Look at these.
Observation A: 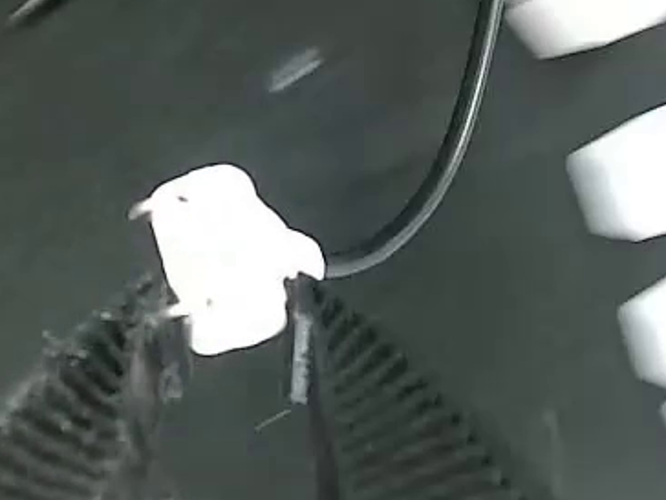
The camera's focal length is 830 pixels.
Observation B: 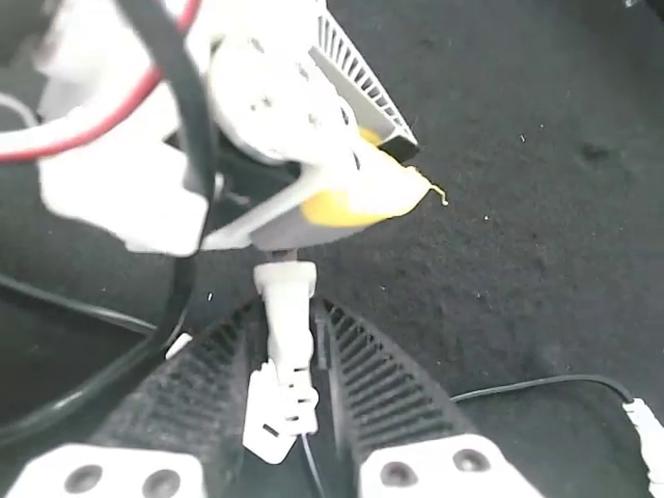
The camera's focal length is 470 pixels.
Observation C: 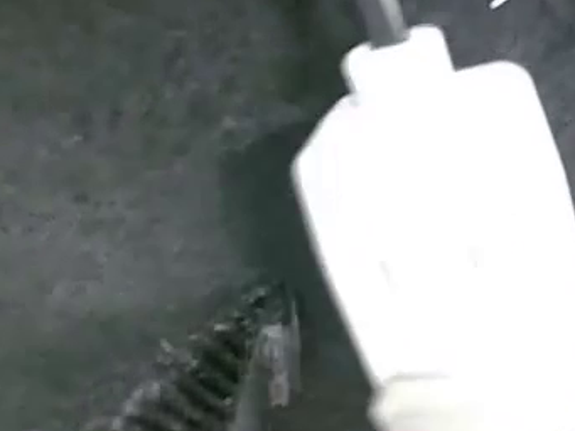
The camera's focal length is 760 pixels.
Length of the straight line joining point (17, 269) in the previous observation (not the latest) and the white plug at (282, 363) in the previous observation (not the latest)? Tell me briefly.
12.7 centimetres
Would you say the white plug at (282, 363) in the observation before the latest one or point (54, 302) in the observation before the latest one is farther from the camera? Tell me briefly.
Point (54, 302) in the observation before the latest one, it's more distant.
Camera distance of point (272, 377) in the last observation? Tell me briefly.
It's 11.6 centimetres away.
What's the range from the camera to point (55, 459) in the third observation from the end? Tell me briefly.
I'd say 8.5 centimetres.
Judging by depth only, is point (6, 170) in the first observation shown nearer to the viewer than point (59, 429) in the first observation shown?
nope
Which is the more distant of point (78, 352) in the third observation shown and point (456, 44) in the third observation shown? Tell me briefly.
I think point (78, 352) in the third observation shown.
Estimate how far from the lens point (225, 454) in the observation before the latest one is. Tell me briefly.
8.3 centimetres.
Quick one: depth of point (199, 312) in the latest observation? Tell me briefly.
It's 12.4 centimetres away.
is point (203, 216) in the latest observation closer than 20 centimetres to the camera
yep
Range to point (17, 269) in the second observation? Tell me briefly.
Its depth is about 18.0 centimetres.
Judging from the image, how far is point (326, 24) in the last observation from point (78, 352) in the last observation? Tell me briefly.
The distance is about 6.6 centimetres.
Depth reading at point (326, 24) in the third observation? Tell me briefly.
Approximately 10.4 centimetres.
